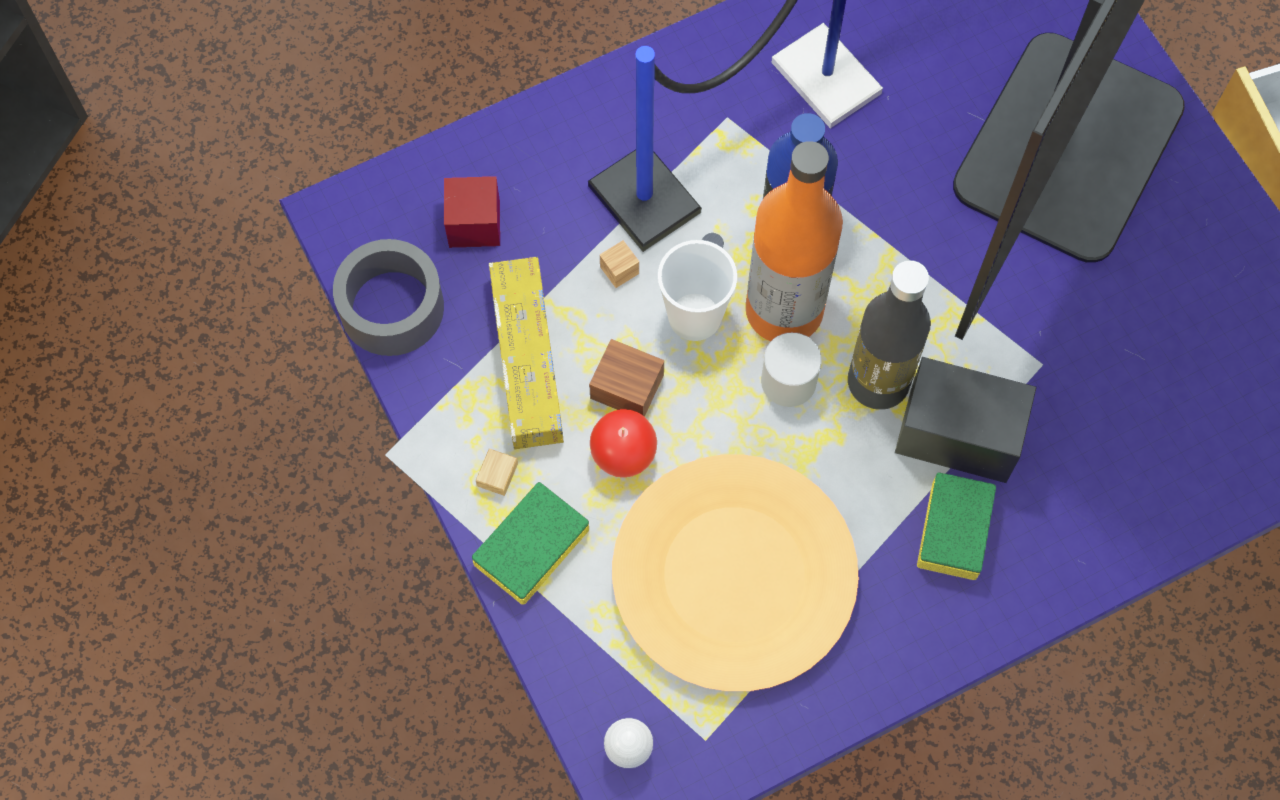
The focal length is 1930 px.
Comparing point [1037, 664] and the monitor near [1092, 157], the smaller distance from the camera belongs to the monitor near [1092, 157].
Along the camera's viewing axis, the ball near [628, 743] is 167 cm out.
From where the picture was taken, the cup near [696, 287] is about 186 cm away.
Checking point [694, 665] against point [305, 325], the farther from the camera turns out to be point [305, 325].
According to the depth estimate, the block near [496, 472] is 178 cm from the camera.
